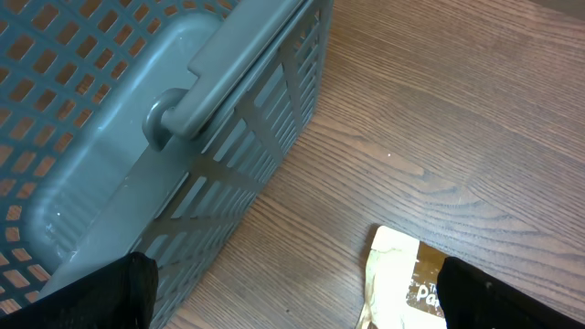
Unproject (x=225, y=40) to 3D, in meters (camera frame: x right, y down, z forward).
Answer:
(-0.026, -0.047, 0.113)

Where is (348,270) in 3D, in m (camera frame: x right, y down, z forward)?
(0.062, 0.120, 0.335)

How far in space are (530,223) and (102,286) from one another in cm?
39.6

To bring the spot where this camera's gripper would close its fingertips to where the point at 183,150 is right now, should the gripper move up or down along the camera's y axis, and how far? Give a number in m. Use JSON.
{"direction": "up", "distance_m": 0.040}

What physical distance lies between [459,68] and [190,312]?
0.440m

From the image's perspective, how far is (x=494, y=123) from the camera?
347 millimetres

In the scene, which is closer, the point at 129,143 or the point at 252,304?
the point at 252,304

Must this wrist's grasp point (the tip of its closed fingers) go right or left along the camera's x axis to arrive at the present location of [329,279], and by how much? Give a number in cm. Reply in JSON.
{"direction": "right", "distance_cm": 4.2}

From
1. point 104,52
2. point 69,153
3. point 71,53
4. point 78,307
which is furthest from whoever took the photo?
point 69,153

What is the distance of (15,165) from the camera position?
32.1 centimetres

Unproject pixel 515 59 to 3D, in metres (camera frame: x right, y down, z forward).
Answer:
(0.270, -0.129, 0.359)

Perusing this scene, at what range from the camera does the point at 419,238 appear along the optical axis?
332 mm

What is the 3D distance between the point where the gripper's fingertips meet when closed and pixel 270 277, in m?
0.269

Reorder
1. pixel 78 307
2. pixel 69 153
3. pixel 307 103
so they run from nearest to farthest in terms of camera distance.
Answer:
1. pixel 78 307
2. pixel 307 103
3. pixel 69 153

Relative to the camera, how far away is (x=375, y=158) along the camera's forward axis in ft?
1.169

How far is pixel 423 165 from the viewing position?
34.7 centimetres

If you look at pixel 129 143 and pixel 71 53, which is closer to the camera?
pixel 71 53

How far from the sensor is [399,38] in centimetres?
38.3

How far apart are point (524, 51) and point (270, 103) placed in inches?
14.21

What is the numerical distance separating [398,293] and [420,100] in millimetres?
225

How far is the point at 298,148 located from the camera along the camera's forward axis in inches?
14.57

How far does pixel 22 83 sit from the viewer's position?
0.283 m

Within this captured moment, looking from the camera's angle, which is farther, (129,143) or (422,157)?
(129,143)

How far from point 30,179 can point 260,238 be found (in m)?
0.277

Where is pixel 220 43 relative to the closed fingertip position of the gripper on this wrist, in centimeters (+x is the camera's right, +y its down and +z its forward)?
(-2.7, -8.0, 1.8)

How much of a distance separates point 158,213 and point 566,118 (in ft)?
1.425

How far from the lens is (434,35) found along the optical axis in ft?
1.239
